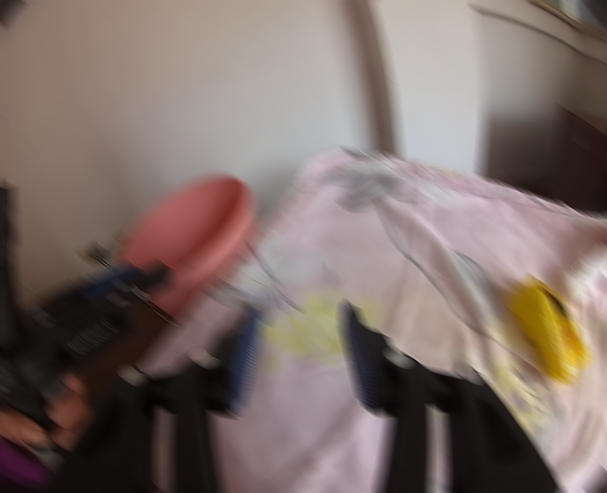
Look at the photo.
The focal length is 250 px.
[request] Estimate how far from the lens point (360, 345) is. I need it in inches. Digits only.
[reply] 3.5
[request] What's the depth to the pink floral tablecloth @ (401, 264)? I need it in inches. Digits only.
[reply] 8.6
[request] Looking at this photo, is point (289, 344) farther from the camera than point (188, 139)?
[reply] No.
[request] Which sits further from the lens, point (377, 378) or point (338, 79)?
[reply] point (338, 79)
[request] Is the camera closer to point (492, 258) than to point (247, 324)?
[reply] No.
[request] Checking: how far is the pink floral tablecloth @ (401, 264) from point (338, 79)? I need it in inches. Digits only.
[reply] 21.5
